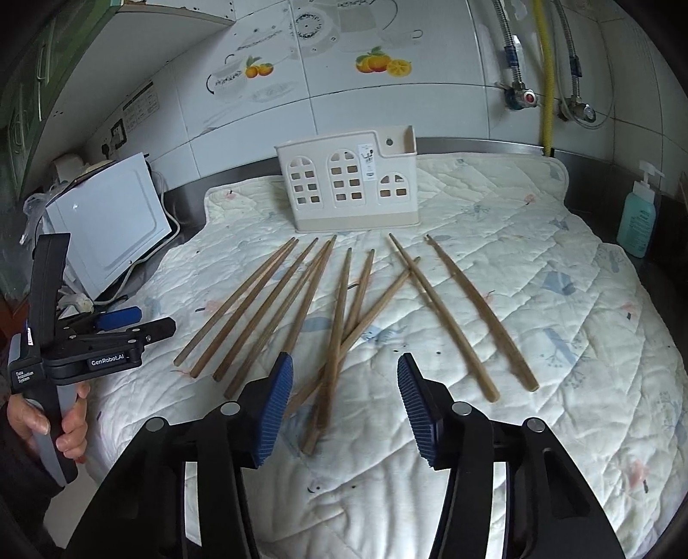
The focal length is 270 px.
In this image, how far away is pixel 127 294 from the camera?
40.6 cm

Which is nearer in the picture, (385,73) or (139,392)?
(139,392)

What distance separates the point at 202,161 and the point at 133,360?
1.869 ft

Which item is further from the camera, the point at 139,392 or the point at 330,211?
the point at 330,211

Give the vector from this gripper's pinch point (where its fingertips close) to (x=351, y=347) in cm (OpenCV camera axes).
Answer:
(0.6, 0.7, 7.9)

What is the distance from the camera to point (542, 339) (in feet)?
0.552

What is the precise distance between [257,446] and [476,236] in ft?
1.117

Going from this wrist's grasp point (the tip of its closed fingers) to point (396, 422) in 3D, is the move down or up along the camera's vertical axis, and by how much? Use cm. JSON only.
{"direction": "down", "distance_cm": 4.6}

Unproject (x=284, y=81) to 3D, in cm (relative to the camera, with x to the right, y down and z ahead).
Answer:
(-11.4, -41.4, 38.7)

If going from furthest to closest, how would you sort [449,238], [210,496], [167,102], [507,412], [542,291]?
[167,102] > [449,238] > [542,291] > [507,412] > [210,496]

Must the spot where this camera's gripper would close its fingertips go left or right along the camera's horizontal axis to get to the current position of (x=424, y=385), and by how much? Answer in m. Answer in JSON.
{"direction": "right", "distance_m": 0.029}

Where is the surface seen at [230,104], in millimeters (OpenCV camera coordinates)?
(-245, -409, 429)

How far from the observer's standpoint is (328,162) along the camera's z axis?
323 millimetres

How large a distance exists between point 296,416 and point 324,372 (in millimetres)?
40

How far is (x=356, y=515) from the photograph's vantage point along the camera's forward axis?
0.106 m

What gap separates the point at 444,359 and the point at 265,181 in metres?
0.485

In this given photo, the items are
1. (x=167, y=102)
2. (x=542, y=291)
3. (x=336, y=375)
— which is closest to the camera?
(x=336, y=375)

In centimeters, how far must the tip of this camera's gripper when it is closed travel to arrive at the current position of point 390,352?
7.6

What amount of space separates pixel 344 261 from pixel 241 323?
13.8 centimetres

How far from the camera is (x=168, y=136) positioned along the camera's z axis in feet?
1.608

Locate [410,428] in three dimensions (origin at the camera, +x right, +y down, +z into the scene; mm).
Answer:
(42, 85, 146)

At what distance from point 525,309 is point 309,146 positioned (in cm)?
31.8

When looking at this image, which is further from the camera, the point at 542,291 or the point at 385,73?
the point at 385,73

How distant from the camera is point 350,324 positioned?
0.742ft

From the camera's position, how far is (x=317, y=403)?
17.2 cm

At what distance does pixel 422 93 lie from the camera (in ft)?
1.179

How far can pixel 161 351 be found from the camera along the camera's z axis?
23.6 centimetres
